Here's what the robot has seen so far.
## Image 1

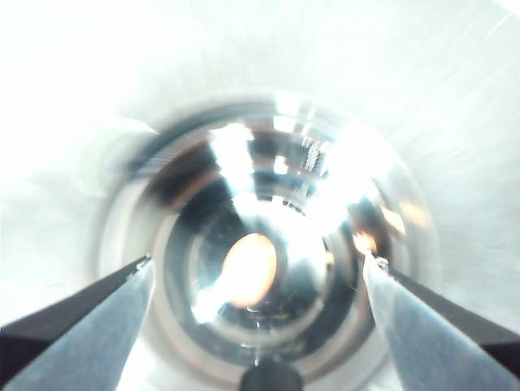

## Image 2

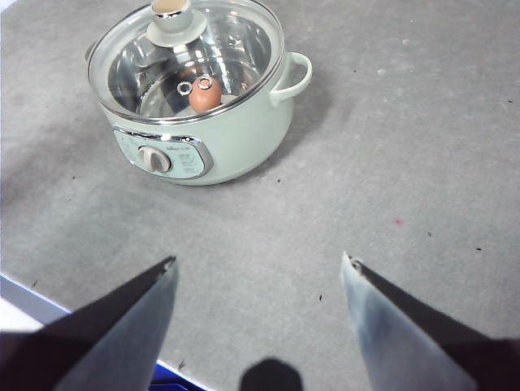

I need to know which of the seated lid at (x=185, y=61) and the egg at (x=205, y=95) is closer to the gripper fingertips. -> the egg
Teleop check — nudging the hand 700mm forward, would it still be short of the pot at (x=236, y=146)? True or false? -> false
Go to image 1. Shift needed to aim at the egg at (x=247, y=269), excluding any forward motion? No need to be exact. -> left: 17mm / down: 115mm
